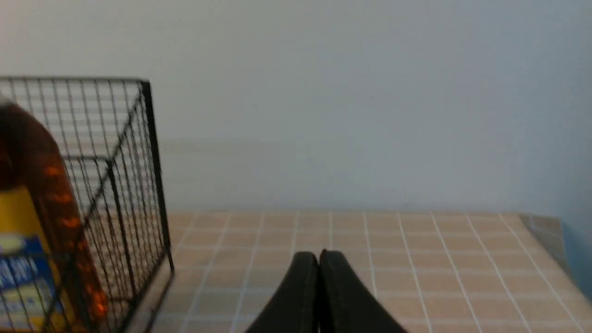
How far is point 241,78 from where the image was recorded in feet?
1.817

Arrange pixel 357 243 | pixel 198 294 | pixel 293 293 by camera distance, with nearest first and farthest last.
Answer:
pixel 293 293 → pixel 198 294 → pixel 357 243

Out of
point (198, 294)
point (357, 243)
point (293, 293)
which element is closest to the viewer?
point (293, 293)

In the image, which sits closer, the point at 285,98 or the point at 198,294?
the point at 198,294

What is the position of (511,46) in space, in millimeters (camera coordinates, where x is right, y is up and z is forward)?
(261, 160, 531)

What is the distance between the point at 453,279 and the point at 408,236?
92 mm

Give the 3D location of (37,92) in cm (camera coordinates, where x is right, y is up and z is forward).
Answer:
(-35.1, 10.7, 55.2)

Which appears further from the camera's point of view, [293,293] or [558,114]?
[558,114]

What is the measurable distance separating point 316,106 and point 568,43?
1.070ft

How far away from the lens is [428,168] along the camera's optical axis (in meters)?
0.608

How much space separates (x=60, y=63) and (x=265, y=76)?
0.261 m

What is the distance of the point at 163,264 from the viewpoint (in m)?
0.507

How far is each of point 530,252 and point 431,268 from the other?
138 mm

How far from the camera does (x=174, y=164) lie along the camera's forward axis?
61.5 cm

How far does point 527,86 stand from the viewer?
55.2 centimetres

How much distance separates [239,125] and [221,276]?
0.690 ft

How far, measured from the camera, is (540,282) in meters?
0.486

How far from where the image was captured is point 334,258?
0.109 meters

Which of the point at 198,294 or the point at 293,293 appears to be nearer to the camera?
the point at 293,293

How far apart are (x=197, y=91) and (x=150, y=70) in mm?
63

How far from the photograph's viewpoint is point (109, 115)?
1.865 ft

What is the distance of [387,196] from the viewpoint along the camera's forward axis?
2.072 feet

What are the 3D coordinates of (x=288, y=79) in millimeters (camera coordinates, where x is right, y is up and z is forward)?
(-22, 125, 554)
